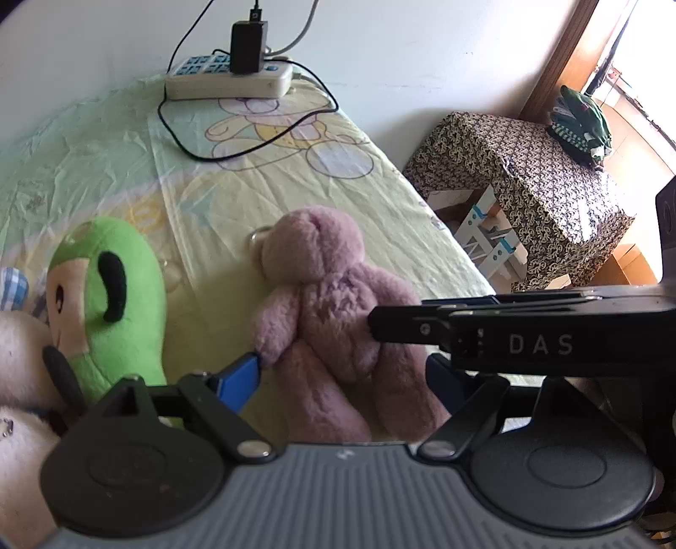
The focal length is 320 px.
The spot at pixel (303,293) lies at roughly 16.6 cm from the camera.
From the viewpoint of this photo, the spot at pixel (265,378) is 17.8 cm away.
Comparing the spot at pixel (99,381) with the spot at pixel (400,119), the nearer to the camera is the spot at pixel (99,381).
From the viewpoint of this photo, the spot at pixel (540,91) is 81.5 cm away.
From the lens, the spot at pixel (82,285) is about 10.6 cm away.
